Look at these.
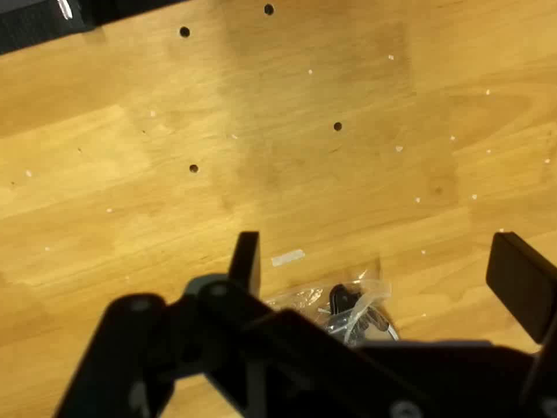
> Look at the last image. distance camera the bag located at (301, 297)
55.0 cm
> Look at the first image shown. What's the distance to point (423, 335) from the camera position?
60.4 cm
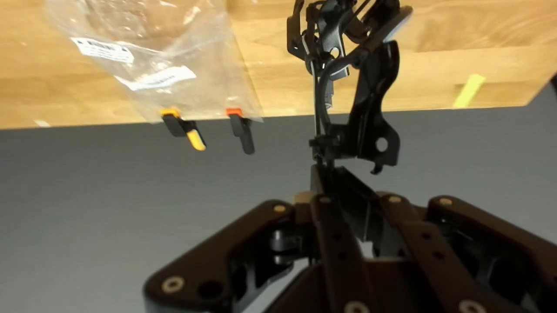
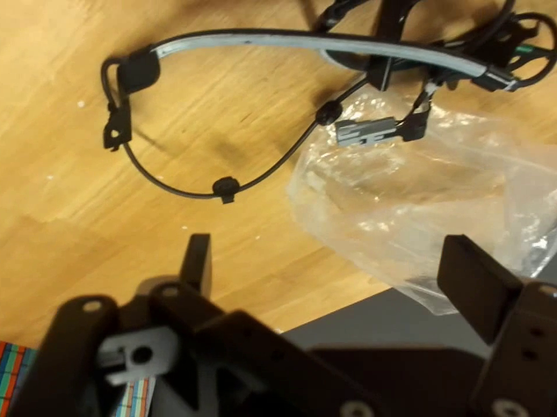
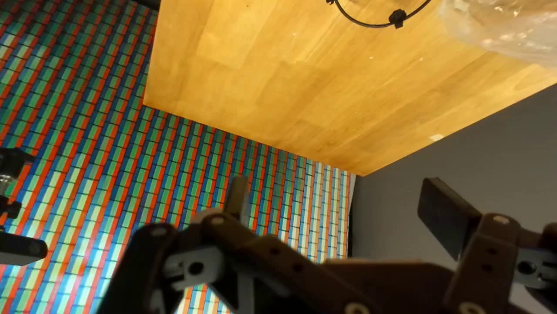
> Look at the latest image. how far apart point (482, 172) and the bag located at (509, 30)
58.2 cm
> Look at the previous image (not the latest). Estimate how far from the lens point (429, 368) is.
9.1 cm
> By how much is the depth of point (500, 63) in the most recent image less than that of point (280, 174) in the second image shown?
40.2 cm
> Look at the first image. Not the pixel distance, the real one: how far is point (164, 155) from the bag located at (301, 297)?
24.6 cm
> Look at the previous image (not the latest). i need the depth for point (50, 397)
7.5 cm
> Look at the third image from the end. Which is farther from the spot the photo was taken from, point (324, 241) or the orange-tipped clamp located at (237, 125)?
the orange-tipped clamp located at (237, 125)
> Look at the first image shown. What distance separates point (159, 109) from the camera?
43.7 cm
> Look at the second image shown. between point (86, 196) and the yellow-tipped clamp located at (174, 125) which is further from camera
point (86, 196)
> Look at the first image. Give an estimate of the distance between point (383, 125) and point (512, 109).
15.1 cm
